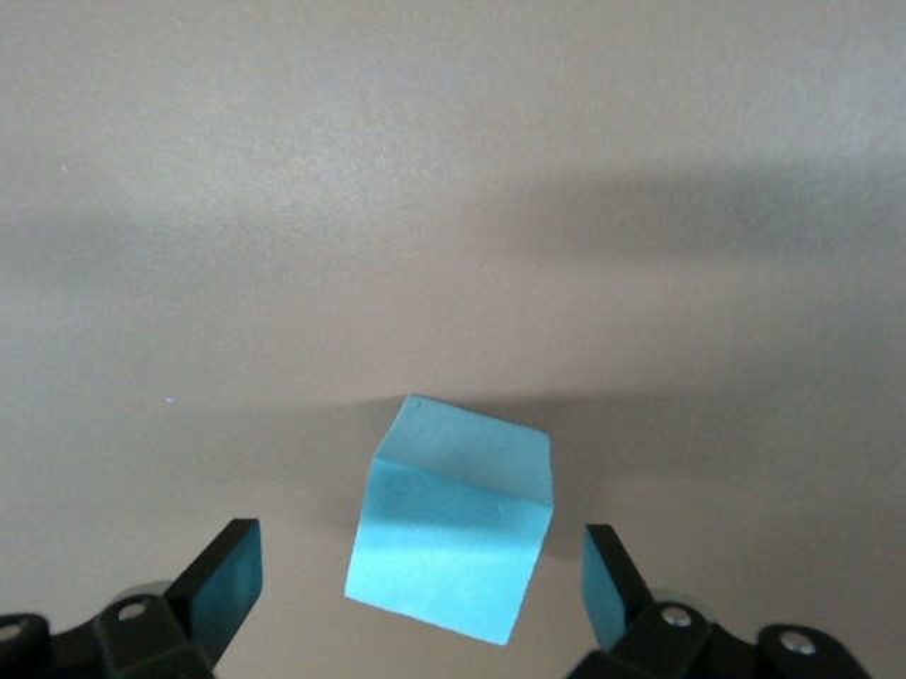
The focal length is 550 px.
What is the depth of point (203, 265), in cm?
22.8
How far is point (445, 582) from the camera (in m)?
0.188
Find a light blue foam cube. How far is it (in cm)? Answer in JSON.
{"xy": [453, 525], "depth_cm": 18.2}
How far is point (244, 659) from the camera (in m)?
0.284
